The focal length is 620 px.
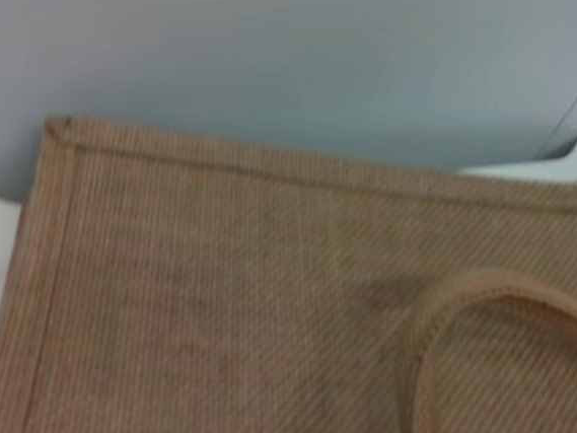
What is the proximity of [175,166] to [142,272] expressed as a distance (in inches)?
3.44

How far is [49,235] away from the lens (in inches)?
16.90

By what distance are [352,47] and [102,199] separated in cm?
21.5

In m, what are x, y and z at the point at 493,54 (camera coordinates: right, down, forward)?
(0.160, -0.127, 0.492)

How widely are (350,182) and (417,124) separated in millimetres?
93

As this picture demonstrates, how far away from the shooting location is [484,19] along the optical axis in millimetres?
464

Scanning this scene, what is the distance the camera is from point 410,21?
0.453m

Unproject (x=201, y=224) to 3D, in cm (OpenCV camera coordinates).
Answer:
(-6.5, 0.6, 45.6)

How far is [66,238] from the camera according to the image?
43.2 centimetres

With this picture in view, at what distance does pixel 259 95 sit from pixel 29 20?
0.553ft

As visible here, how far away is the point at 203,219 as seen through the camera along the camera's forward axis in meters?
0.458

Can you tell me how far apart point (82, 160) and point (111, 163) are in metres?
0.020

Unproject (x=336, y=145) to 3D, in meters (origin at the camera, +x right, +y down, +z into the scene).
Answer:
(0.042, -0.063, 0.547)

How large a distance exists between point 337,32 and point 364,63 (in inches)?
1.53

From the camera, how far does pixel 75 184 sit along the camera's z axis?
448 millimetres

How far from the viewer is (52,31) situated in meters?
0.412

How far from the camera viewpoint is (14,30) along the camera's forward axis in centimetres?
40.7

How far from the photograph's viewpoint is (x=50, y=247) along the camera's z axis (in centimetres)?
42.6
